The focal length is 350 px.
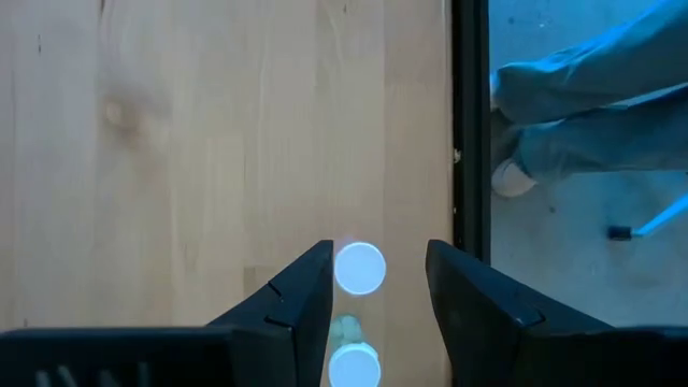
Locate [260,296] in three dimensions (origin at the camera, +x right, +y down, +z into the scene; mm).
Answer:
(-17, 20, 70)

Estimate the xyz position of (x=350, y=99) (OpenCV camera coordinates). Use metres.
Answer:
(0.003, -0.069, 0.244)

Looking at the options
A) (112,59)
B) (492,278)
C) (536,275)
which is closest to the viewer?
(492,278)

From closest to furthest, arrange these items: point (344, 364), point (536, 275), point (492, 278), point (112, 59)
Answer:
1. point (492, 278)
2. point (344, 364)
3. point (112, 59)
4. point (536, 275)

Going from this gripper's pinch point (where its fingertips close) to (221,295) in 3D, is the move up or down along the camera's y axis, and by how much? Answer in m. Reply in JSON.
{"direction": "down", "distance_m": 0.047}

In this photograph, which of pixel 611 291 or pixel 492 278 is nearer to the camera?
pixel 492 278

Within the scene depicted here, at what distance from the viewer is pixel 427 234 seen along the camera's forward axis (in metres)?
0.250

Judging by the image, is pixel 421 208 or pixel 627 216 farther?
pixel 627 216

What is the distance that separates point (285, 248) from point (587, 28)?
57.26 inches

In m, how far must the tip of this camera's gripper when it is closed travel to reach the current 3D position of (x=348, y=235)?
0.134

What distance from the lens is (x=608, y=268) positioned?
1.210 metres

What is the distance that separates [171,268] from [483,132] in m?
0.236

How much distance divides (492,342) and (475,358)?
1.0 cm

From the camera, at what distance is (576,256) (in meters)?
1.196

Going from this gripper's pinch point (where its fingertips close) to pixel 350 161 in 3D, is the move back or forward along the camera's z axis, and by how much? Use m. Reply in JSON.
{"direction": "forward", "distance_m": 0.134}

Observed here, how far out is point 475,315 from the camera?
70 millimetres

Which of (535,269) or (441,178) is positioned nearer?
(441,178)

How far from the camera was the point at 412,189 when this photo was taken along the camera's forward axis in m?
0.249

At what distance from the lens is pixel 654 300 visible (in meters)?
1.228

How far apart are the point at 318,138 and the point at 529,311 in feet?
0.648

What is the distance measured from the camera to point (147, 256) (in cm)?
22.7

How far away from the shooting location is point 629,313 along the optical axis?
3.988 ft

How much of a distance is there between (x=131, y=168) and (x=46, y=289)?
9.3 centimetres

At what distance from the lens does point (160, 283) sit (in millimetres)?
227

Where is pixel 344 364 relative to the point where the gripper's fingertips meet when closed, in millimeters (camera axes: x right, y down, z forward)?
(-11, 69, 72)

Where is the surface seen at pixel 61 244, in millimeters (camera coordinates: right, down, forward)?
(-183, 31, 221)

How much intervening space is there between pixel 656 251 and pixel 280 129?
5.056ft
